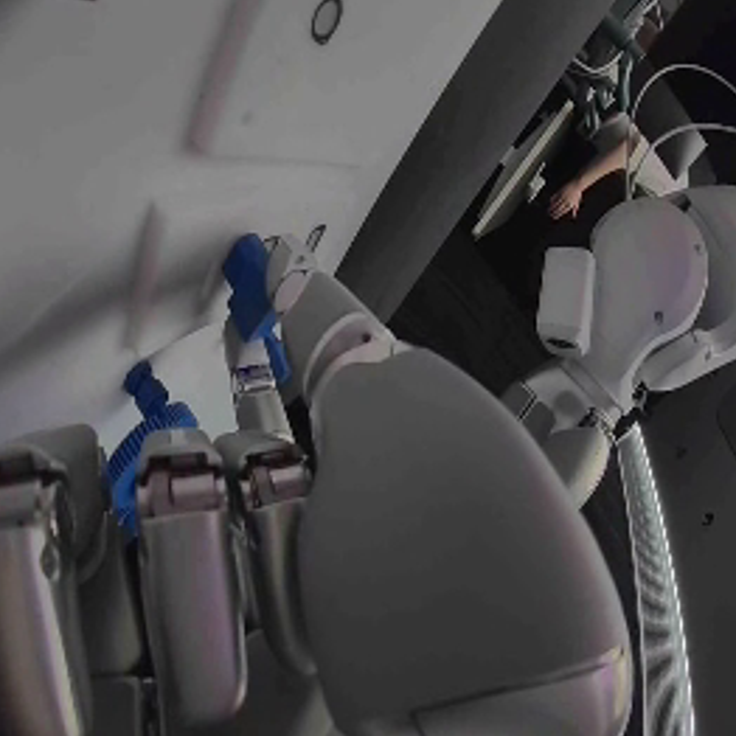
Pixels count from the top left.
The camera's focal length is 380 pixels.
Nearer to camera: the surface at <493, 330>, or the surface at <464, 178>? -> surface at <464, 178>
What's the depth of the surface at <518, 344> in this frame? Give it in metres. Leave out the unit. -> 2.332
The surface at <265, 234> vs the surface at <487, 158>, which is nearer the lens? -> surface at <265, 234>
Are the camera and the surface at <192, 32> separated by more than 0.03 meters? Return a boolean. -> True
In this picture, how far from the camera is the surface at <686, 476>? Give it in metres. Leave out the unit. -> 1.862
